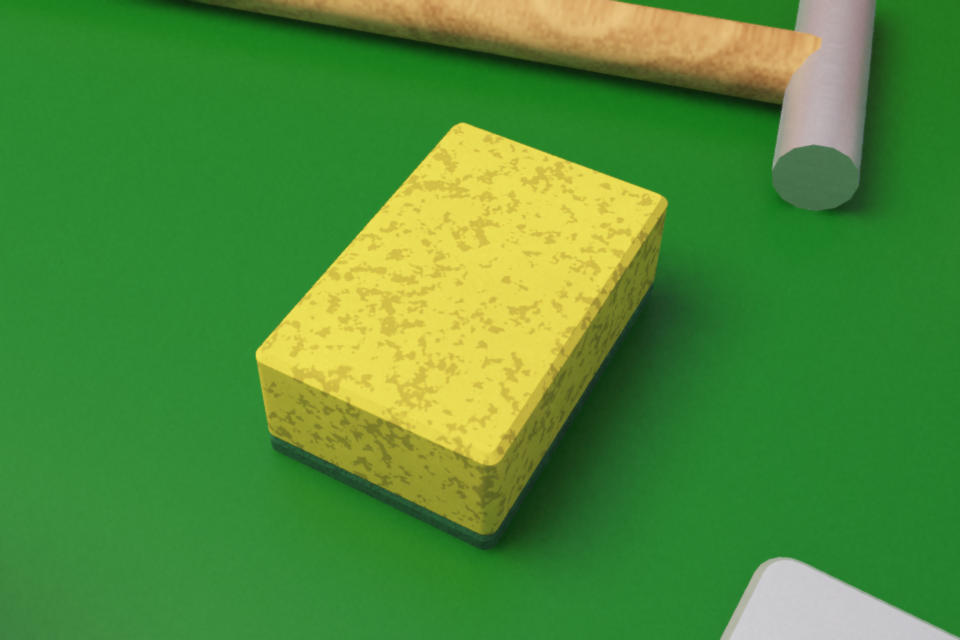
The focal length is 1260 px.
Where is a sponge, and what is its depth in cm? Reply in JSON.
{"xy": [463, 331], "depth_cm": 31.5}
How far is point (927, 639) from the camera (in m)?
0.291
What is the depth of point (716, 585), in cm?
31.3
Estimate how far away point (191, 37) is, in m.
0.460
